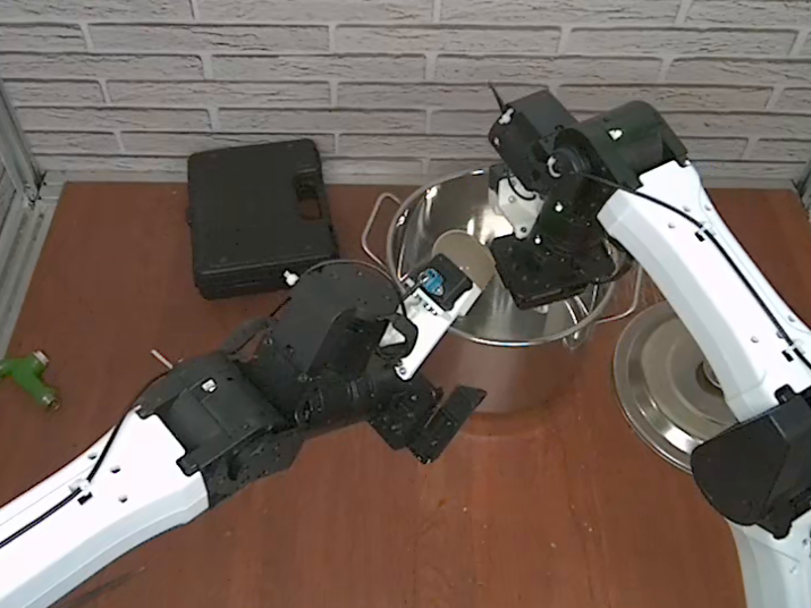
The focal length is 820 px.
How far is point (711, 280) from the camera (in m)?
0.557
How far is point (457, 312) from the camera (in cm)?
62.2
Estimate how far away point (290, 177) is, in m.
1.158
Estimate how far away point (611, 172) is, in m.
0.579
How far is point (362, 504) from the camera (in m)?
0.916
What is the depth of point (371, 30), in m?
1.072
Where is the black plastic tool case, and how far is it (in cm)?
(242, 200), 114.9 cm
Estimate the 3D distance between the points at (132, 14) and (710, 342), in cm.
82.2
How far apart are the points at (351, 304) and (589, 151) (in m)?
0.211
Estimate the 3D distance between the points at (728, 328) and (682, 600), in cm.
44.3
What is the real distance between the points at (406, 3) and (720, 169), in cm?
56.5
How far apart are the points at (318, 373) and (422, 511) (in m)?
0.440
